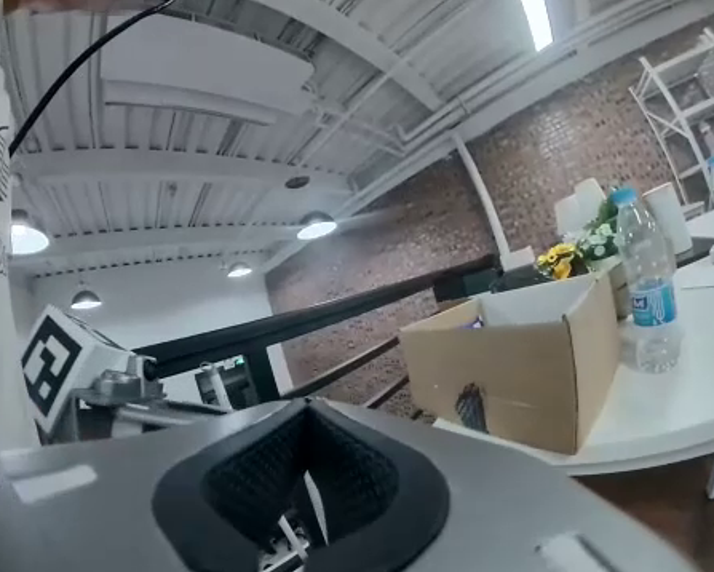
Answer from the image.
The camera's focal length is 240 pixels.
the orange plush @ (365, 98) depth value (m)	orange plush not found
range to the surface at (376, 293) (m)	0.967
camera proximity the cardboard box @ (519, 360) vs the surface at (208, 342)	cardboard box @ (519, 360)
